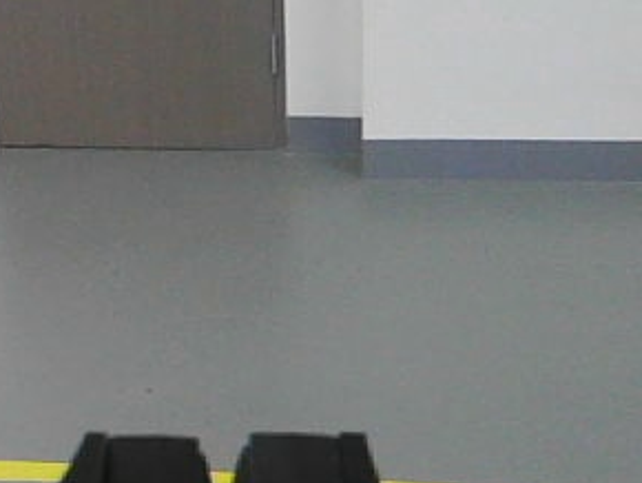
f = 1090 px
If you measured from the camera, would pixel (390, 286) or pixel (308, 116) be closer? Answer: pixel (390, 286)
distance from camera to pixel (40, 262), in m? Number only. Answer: 2.47
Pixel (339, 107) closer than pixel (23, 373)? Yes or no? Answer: No.
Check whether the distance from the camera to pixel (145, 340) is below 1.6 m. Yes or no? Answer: No.
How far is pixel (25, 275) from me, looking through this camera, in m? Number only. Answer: 2.41
